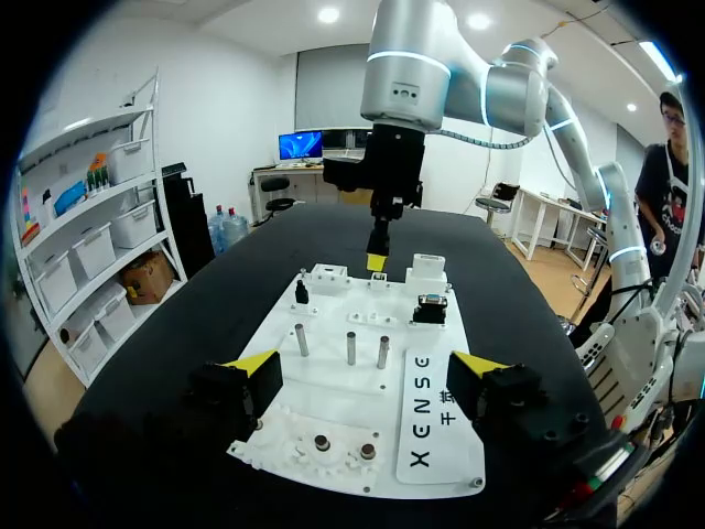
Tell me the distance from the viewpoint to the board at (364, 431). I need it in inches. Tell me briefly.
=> Estimated at 6.0 inches.
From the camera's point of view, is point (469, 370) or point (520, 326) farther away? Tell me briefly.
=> I'd go with point (520, 326).
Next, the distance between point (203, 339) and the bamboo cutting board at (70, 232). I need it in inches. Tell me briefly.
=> I don't see any bamboo cutting board in this image.
